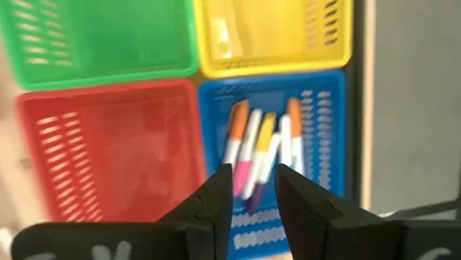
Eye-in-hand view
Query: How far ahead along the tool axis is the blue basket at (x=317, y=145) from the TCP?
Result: 10.3 cm
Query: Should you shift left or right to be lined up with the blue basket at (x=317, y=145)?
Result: right
